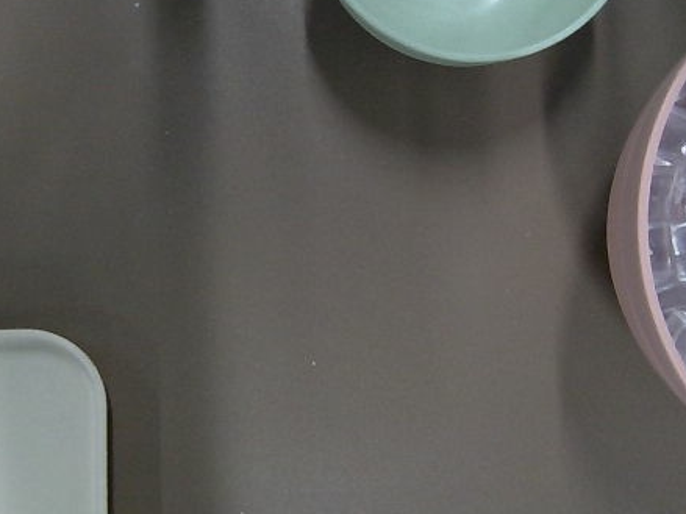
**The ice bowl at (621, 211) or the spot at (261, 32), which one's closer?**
the ice bowl at (621, 211)

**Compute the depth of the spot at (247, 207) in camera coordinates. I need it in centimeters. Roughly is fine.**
33 centimeters

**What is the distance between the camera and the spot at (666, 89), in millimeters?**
249 millimeters

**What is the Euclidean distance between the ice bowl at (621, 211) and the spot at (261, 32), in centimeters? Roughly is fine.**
18 centimeters

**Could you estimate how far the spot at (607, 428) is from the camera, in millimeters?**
342 millimeters

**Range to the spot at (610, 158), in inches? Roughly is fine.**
14 inches

